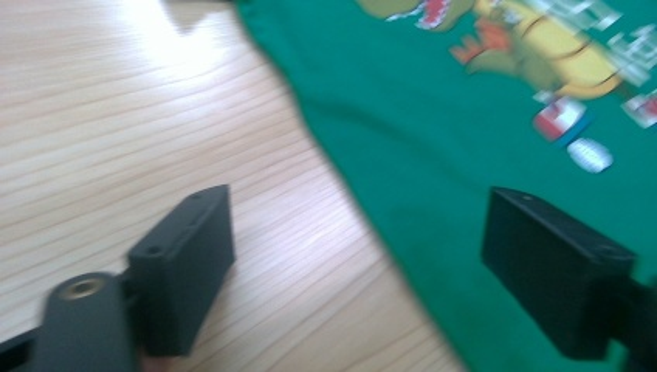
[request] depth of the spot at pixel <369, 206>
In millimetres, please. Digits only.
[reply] 123
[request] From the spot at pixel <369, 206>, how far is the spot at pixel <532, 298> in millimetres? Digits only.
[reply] 59
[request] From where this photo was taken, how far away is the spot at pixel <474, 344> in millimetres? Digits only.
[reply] 103
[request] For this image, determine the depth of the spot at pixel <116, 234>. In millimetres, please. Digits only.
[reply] 103
